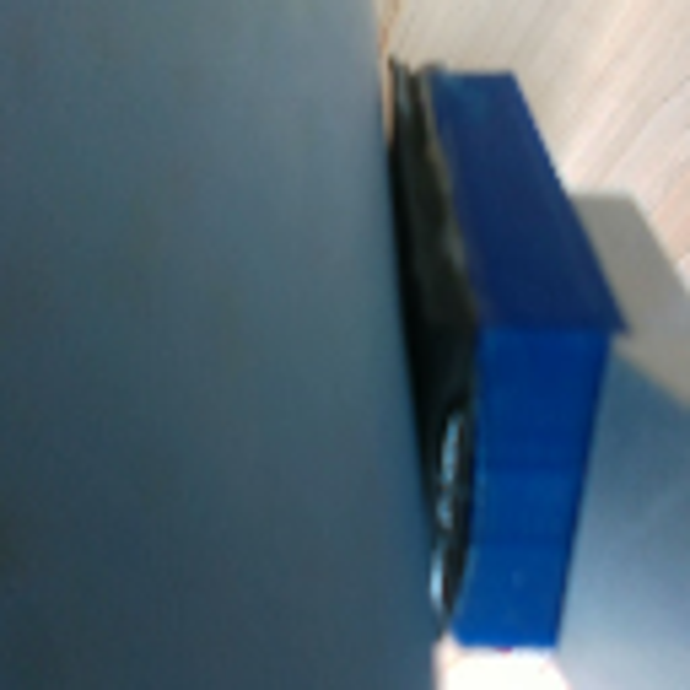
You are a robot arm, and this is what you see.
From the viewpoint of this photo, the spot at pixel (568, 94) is 35.6 cm away.
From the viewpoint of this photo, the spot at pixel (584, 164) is 37.7 cm away.
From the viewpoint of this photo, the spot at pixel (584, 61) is 34.6 cm away.
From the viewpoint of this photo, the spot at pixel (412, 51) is 35.3 cm away.
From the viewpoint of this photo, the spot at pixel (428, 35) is 34.7 cm away.
